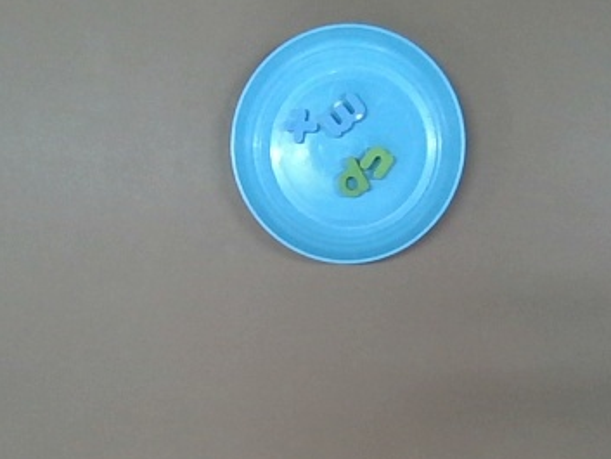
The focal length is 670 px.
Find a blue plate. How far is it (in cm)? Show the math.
Position in the image: (412, 94)
Edge pixels: (348, 25), (348, 264)
Size in pixels = 264 - 25 = 239 px
Real size ≈ 19.9 cm
Depth = focal length * real size / size in pixels = 670 * 19.9 / 239 = 55.8 cm
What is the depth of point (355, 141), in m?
0.587
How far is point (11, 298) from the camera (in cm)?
62.6
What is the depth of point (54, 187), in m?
0.607
